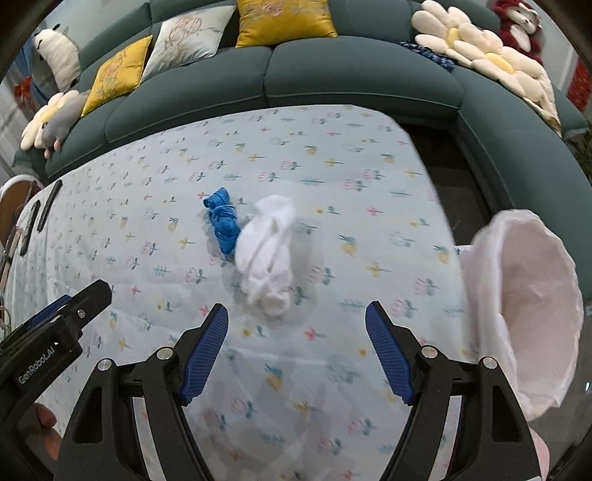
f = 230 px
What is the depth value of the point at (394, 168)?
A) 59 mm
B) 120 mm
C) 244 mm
C)
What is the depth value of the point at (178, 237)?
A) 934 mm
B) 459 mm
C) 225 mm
C)
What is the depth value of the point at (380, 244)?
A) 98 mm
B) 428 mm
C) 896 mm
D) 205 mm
D)
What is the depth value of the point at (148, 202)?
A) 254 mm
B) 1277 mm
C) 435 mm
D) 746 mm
A)
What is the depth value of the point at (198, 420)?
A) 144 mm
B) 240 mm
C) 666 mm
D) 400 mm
A)
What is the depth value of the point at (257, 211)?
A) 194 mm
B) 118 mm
A)
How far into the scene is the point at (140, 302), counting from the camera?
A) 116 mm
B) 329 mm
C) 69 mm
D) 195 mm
D)
